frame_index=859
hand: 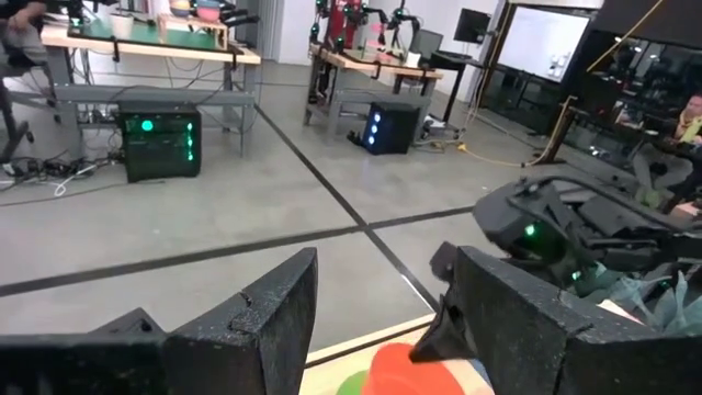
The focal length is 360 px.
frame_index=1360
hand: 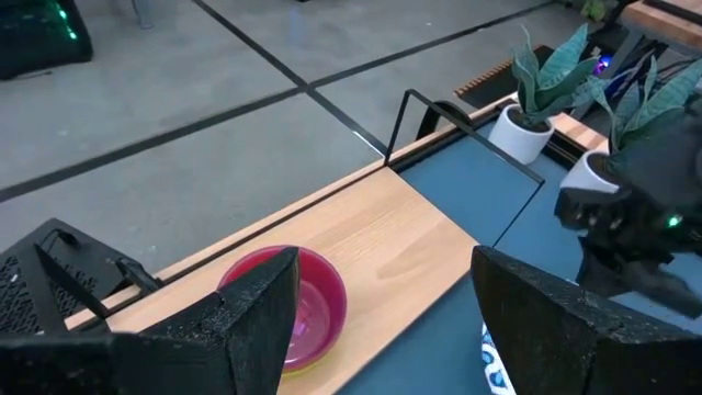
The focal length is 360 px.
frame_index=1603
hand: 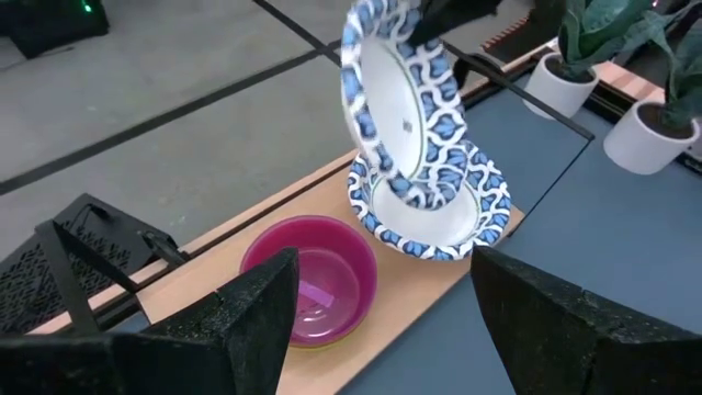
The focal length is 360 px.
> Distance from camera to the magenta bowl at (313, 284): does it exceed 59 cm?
no
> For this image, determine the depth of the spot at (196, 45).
195 cm
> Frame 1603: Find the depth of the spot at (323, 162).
155 cm
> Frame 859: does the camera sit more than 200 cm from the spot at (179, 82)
yes
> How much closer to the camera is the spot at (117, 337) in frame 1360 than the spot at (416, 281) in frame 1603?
34 cm
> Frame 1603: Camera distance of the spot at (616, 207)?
53 cm
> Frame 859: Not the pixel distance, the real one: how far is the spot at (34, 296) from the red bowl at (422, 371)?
177 cm
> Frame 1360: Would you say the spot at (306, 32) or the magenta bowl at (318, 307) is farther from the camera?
the spot at (306, 32)
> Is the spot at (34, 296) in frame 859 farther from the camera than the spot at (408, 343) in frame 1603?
yes
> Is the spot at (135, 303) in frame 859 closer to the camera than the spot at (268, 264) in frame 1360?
no
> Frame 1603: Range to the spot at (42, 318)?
59 cm
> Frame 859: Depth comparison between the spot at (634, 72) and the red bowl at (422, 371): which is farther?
the spot at (634, 72)
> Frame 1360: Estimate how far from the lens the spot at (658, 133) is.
29 cm
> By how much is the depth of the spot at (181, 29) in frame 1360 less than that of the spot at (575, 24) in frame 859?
127 cm
